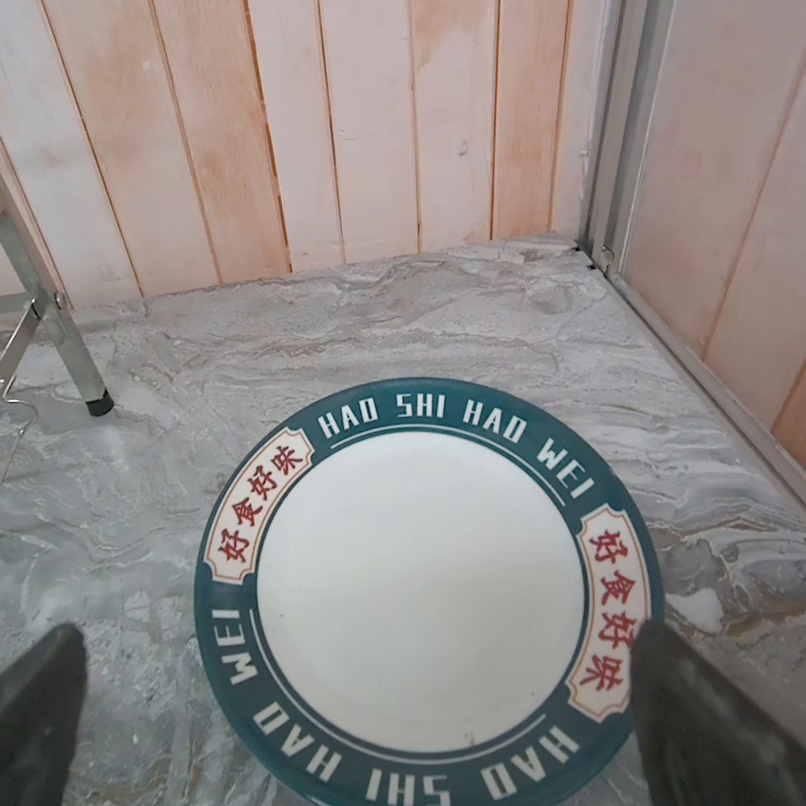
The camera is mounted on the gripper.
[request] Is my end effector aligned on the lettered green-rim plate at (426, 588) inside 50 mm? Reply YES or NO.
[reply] NO
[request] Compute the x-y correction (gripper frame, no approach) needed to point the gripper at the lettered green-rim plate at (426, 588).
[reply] 35 mm right, then 124 mm down
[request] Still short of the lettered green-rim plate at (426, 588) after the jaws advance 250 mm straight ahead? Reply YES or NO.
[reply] NO
